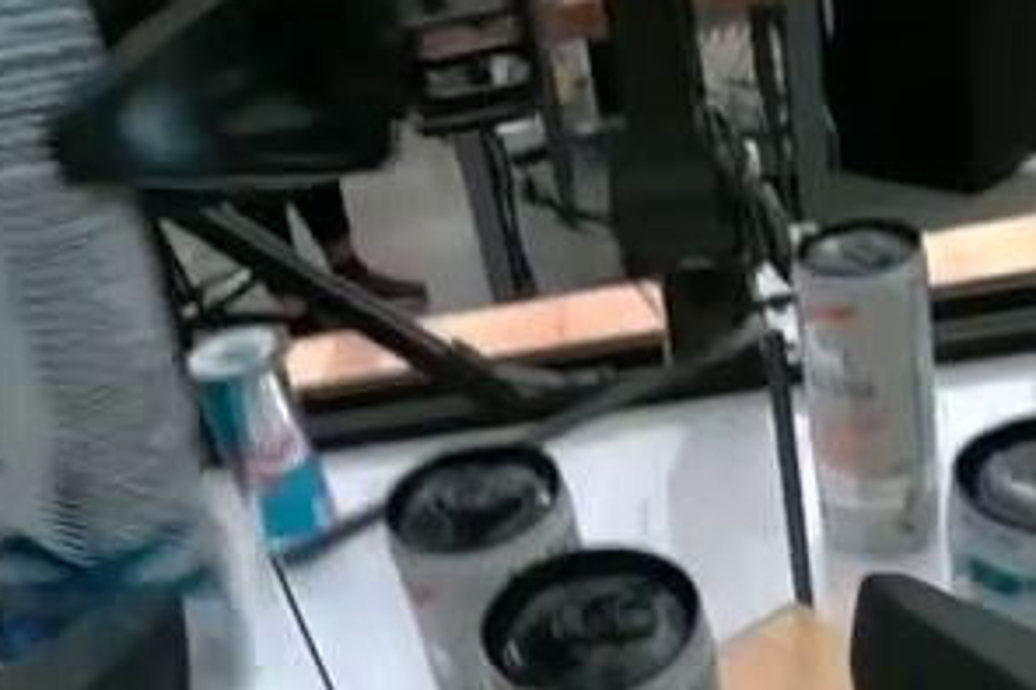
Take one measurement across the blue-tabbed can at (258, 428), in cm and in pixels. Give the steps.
Physical span ≈ 12.8 cm
Opposite edges: (228, 330), (294, 540)
Span in the image = √((294 − 228)² + (540 − 330)²) = 220 px
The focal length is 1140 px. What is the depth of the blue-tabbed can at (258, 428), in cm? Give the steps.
Distance = focal length × physical span / span in the image = 1140 × 12.8 / 220 = 66.3 cm
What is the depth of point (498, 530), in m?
0.318
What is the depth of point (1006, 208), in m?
2.606
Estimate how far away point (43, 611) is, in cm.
19.1
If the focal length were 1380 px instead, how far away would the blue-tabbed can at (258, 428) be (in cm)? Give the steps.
Distance = focal length × physical span / span in the image = 1380 × 12.8 / 220 = 80.3 cm
